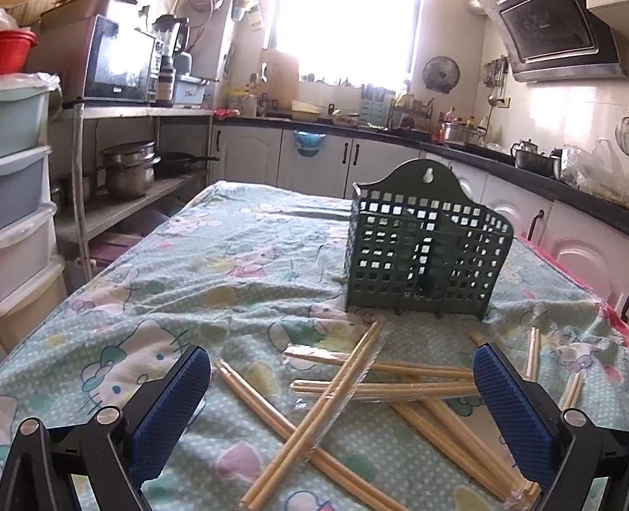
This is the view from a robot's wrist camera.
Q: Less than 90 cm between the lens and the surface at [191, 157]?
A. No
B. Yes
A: A
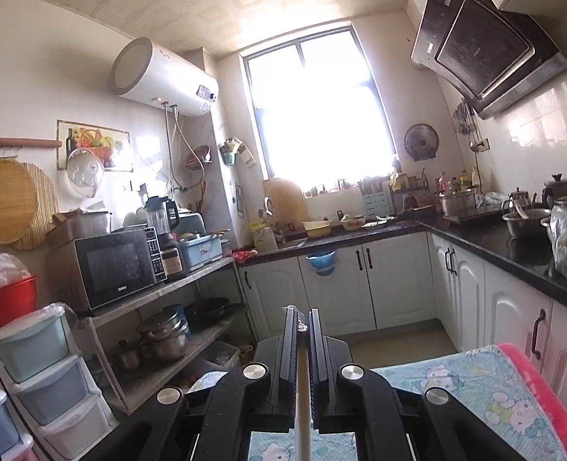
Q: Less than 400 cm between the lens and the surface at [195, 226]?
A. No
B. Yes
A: B
